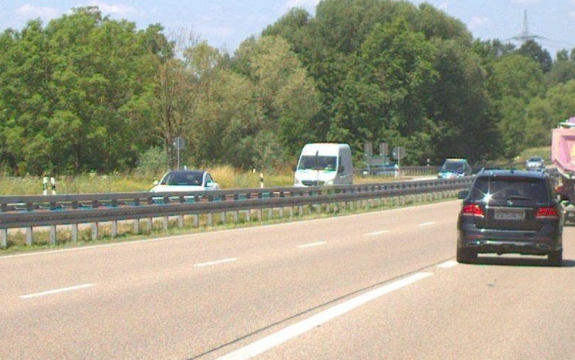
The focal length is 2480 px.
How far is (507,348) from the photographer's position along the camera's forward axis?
21.9m

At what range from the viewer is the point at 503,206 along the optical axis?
145 ft

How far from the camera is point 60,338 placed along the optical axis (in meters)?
21.2

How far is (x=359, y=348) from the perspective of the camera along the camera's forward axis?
21.4 metres

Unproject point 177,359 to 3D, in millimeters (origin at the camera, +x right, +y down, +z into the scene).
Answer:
(-867, 1403, 19495)

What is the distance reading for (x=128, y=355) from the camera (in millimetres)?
19645

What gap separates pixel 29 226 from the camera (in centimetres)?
4897

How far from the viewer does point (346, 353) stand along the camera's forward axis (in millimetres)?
20827

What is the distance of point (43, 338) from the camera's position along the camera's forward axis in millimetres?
21201

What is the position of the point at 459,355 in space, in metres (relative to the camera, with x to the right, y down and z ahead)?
(1.43, 1.45, 20.73)

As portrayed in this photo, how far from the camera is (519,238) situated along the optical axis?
1736 inches
